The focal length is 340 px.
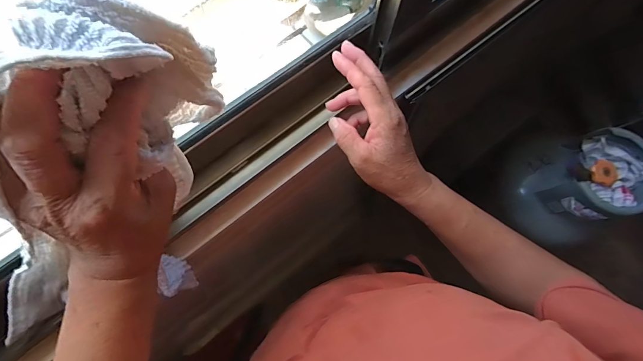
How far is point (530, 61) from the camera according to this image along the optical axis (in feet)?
4.611

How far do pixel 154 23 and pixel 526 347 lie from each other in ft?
0.880

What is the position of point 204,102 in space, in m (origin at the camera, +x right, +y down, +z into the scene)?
(-0.075, -0.050, 0.224)

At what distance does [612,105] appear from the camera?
3.658 ft

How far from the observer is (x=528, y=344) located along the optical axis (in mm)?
202

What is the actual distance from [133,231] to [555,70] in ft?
5.230

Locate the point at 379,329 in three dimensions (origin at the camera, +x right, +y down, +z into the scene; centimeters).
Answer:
(4.3, 10.9, 25.0)

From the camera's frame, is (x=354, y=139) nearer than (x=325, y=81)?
Yes

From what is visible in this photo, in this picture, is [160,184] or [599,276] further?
[599,276]

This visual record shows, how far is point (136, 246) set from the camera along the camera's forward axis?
22.2 cm

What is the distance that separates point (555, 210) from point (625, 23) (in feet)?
2.143

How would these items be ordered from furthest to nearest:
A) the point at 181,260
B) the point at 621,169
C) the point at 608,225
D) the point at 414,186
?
the point at 608,225
the point at 621,169
the point at 181,260
the point at 414,186

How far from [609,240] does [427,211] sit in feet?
4.640

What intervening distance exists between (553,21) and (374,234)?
39.13 inches

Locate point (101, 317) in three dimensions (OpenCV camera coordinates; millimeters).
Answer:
(-140, 88, 229)

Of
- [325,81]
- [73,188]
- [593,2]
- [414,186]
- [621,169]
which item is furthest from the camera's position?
[593,2]

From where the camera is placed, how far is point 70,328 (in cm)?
23.2

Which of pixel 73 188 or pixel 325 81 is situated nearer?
pixel 73 188

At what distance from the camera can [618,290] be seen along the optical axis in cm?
137.4

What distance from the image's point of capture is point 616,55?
1039 mm

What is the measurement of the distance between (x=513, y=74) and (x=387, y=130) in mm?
1540

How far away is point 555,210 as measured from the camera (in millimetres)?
797

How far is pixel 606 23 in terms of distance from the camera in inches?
39.60
